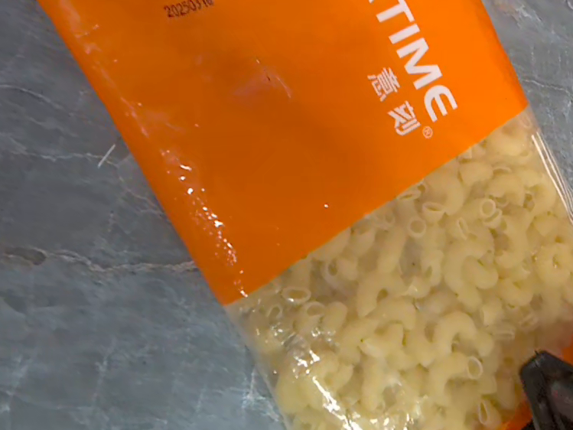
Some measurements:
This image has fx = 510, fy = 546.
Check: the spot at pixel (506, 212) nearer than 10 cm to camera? No.
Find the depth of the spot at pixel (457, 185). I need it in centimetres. 21.2
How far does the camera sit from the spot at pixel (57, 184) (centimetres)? 21.1
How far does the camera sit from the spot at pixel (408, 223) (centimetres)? 20.6
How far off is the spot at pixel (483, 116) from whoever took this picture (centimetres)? 21.9
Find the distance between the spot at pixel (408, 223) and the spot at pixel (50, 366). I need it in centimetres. 12.9
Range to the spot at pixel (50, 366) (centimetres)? 20.1
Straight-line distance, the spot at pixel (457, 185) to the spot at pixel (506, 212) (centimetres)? 2.9
